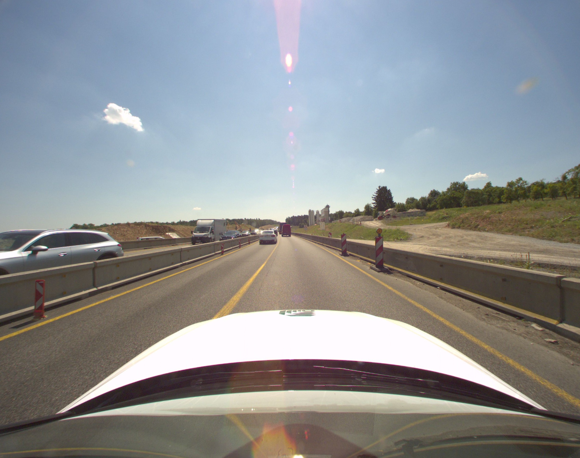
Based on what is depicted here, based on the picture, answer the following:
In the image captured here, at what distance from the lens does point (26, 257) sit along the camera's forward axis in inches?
209

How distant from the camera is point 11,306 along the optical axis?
149 inches

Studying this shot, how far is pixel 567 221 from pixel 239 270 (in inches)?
1048

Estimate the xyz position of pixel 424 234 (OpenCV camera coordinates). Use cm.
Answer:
(1559, 76, 2595)

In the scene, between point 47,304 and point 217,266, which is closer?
point 47,304

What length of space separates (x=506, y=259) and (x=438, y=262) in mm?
8556

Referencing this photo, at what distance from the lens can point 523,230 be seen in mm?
20134

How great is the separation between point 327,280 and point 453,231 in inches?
1055

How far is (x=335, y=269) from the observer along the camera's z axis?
8.03 m

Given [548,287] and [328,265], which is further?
[328,265]

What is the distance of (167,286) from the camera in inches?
239

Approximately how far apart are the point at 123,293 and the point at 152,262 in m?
2.10

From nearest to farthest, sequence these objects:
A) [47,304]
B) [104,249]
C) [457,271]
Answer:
[47,304] < [457,271] < [104,249]

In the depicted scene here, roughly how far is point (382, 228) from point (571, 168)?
6703 centimetres

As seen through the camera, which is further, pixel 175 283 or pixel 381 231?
pixel 381 231

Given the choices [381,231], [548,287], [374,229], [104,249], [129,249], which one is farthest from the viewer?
[374,229]

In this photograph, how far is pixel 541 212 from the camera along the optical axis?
21534 millimetres

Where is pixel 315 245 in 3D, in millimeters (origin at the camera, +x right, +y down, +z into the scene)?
(1977, 1624, 20364)

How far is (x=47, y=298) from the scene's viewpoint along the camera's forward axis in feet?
13.0

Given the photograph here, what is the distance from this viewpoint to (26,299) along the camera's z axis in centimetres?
400

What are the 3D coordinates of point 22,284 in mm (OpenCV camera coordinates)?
(-4939, 1011, 3941)

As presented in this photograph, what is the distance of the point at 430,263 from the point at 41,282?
873 cm

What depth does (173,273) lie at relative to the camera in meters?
7.95
